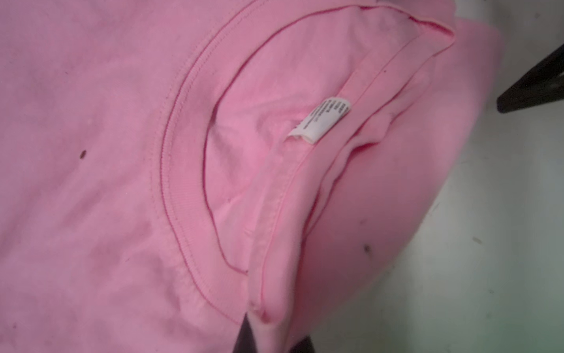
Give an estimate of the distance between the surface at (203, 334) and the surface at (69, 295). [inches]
~2 inches

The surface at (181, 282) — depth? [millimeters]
I'd estimate 112 millimeters.

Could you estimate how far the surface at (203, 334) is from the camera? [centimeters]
About 11 centimeters from the camera.

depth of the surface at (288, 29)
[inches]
5 inches or so.

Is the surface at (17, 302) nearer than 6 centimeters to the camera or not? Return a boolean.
false

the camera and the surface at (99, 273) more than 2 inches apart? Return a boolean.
true

